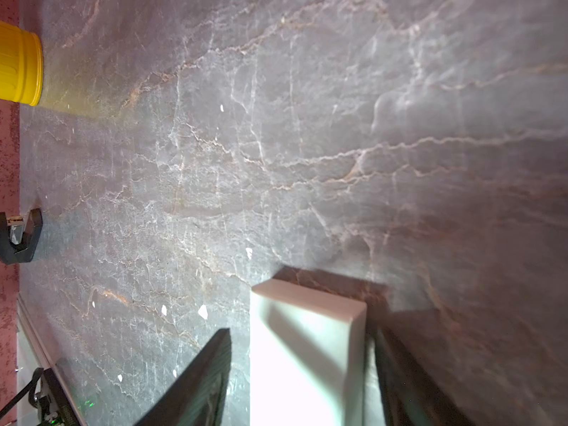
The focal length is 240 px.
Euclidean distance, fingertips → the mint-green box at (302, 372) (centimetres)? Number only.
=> 1.1
